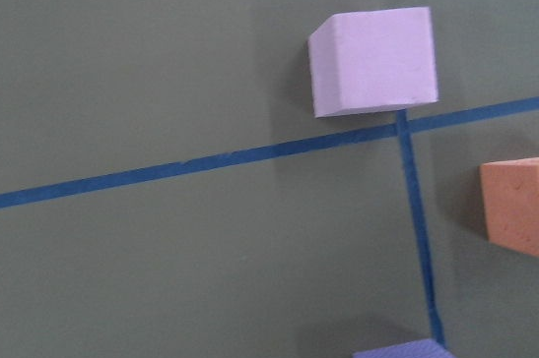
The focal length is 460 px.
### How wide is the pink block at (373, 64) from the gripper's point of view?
about 8.3 cm

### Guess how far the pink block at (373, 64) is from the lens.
about 28.5 cm

